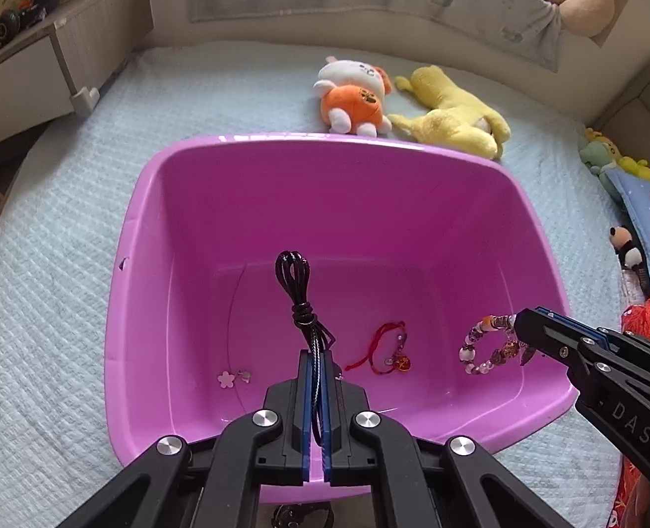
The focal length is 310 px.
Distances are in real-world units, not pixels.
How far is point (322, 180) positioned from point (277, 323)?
0.17 m

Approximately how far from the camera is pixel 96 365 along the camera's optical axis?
0.933ft

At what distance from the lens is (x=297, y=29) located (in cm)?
65.7

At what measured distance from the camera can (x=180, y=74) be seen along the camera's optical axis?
550 mm

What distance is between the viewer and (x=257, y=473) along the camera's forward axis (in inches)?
2.36

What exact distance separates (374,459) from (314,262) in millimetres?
330

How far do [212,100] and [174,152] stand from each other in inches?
15.77

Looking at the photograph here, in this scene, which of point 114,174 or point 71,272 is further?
point 114,174

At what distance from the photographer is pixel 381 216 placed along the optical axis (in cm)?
32.9

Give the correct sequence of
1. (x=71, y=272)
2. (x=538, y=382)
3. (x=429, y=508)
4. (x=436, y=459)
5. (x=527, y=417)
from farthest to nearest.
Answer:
1. (x=71, y=272)
2. (x=538, y=382)
3. (x=527, y=417)
4. (x=436, y=459)
5. (x=429, y=508)

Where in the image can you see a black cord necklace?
(298, 293)

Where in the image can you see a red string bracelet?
[383,354]

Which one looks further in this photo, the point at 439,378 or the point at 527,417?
the point at 439,378

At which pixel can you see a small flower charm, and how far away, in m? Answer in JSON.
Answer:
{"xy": [227, 378], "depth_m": 0.312}

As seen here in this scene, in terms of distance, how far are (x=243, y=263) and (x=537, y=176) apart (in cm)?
70.2

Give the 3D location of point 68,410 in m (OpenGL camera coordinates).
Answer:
(-0.321, -0.178, -0.245)

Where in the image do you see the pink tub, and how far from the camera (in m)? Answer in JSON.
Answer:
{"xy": [126, 298], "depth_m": 0.157}

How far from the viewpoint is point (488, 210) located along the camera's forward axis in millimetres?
302

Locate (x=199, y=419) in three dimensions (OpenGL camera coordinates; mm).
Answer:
(-118, -146, -243)

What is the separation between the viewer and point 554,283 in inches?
8.80

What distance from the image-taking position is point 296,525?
8.68 inches

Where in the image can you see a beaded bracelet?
(489, 349)

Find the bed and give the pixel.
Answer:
(41,258)
